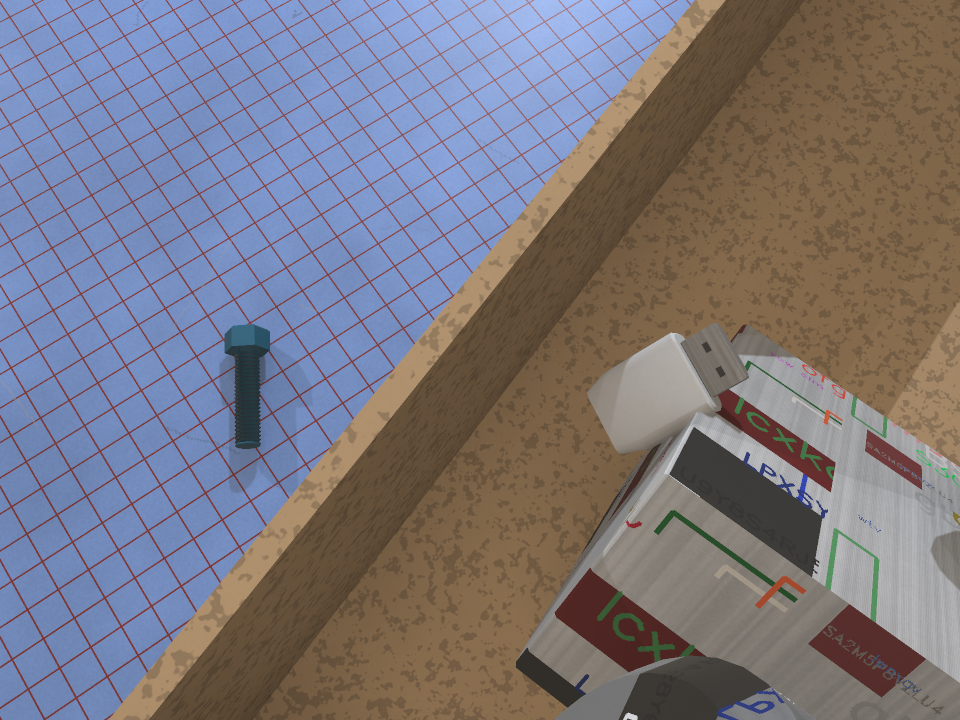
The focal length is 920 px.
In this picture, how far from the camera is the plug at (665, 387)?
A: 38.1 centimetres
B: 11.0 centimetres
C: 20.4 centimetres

C

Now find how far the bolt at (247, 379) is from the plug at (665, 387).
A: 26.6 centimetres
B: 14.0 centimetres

B

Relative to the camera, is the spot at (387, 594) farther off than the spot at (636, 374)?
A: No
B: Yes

B

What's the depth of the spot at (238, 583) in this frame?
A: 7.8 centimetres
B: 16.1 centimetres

B

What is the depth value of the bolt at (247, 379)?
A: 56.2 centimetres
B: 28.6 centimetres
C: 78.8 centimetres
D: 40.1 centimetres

B

